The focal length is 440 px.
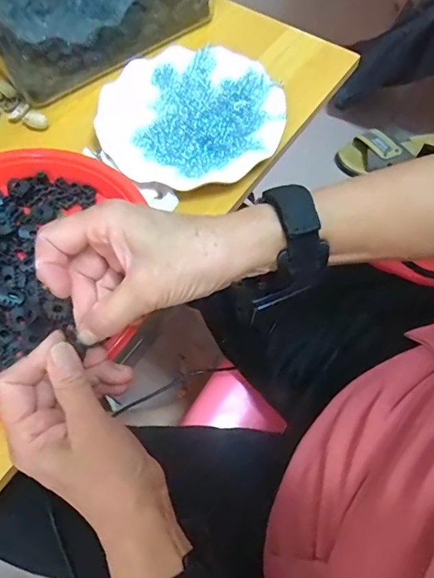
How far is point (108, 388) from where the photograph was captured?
0.29 metres

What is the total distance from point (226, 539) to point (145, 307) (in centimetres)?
29.9

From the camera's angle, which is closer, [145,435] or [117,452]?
[117,452]

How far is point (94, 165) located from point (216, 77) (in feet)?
0.56

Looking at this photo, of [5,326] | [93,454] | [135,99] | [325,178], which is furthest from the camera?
[325,178]

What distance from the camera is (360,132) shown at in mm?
1076

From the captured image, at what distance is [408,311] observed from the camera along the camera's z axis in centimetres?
41.7

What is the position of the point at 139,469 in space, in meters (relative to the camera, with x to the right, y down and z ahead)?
(-0.045, 0.105, 0.258)

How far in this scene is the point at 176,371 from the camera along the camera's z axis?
82.3 centimetres

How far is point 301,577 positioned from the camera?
0.31 meters

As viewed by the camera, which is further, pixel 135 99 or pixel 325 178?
pixel 325 178

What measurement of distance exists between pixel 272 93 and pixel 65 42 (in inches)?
9.15

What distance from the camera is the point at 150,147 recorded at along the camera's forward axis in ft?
1.42

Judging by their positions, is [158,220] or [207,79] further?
[207,79]

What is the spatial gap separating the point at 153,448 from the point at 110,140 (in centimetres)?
31.2

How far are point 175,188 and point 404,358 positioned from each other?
242 millimetres

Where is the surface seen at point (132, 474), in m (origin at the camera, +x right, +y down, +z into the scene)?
(-0.048, 0.104, 0.250)

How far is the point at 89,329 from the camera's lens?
0.27 metres

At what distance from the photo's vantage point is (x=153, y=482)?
265 millimetres

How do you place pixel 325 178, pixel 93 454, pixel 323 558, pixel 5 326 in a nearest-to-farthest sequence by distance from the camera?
pixel 93 454
pixel 323 558
pixel 5 326
pixel 325 178

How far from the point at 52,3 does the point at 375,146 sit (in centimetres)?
77.6

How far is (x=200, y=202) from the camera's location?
0.42 meters

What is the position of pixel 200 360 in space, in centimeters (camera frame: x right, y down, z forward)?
(-3.0, 13.3, 83.1)
